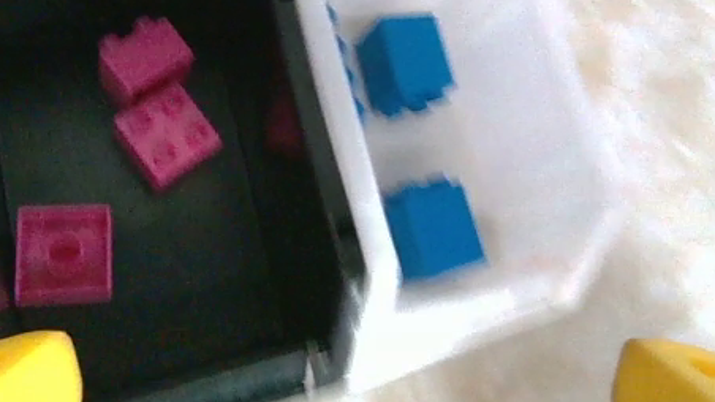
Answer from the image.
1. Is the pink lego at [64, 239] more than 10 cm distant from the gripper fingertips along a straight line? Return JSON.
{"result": true}
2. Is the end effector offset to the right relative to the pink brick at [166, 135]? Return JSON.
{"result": true}
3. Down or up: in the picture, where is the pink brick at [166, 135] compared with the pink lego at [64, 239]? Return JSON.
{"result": "up"}
